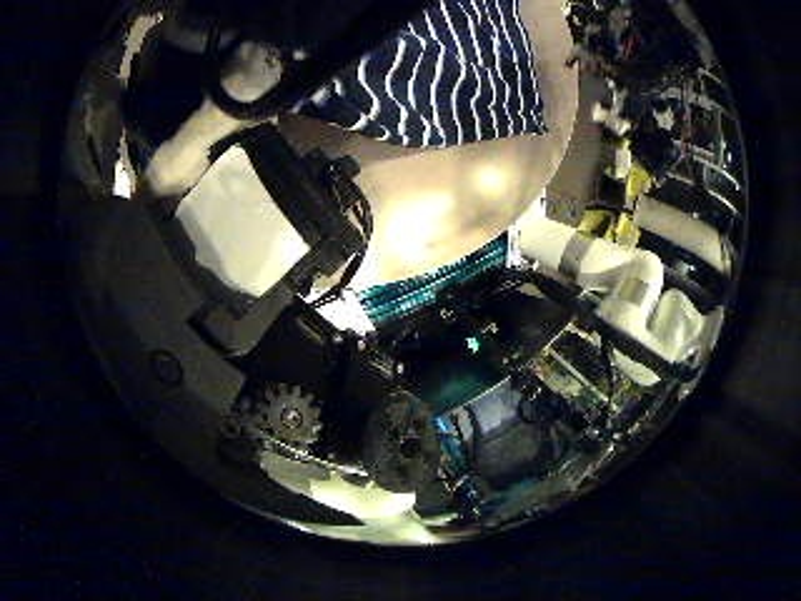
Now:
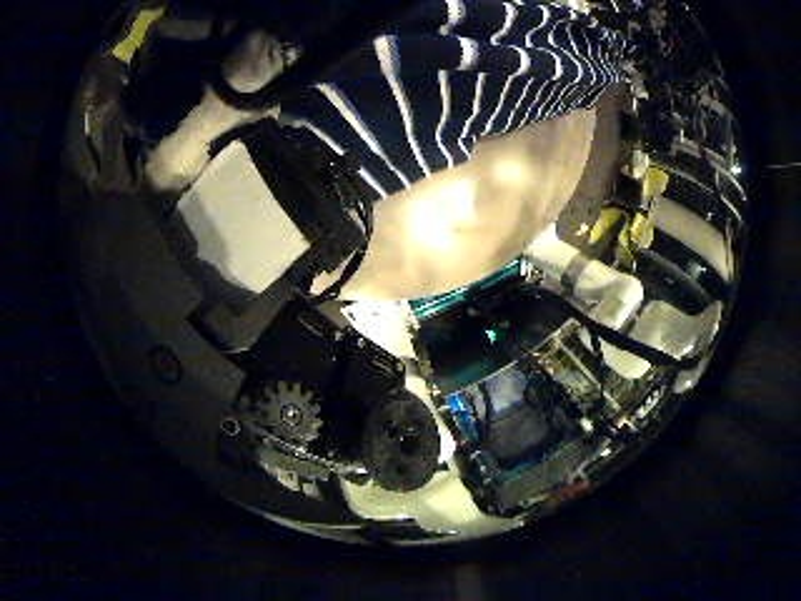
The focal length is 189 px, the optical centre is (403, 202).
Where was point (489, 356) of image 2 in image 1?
[475, 372]
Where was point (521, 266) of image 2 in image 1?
[507, 255]
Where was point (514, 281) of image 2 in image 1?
[499, 273]
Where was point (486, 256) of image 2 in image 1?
[458, 229]
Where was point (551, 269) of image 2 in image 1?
[546, 253]
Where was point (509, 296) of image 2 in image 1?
[494, 293]
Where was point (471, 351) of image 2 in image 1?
[448, 365]
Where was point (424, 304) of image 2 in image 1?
[383, 302]
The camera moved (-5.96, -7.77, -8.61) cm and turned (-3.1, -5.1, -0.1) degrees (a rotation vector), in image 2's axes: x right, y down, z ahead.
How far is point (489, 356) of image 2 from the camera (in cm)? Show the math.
Match in image 1: (475, 372)
Lens distortion: too large to triangulate
Depth by eye ≈ 32.3 cm
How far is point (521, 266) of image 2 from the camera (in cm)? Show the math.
Match in image 1: (507, 255)
Lens distortion: too large to triangulate
Depth by eye ≈ 45.9 cm
